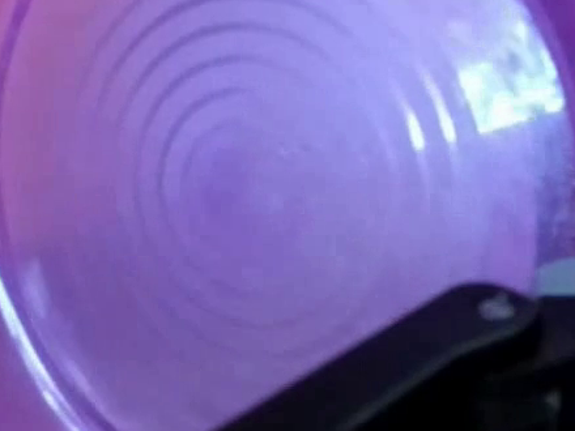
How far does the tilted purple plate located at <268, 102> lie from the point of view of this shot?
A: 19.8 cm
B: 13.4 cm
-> A
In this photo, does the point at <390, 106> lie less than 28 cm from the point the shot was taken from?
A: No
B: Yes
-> B
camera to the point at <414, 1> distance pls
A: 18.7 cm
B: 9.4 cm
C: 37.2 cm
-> A
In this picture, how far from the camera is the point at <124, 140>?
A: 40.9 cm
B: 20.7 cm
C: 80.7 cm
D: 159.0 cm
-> B
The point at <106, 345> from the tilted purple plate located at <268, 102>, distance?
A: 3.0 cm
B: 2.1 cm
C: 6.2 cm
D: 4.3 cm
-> C
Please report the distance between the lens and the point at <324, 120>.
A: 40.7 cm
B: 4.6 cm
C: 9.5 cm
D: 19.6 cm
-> D
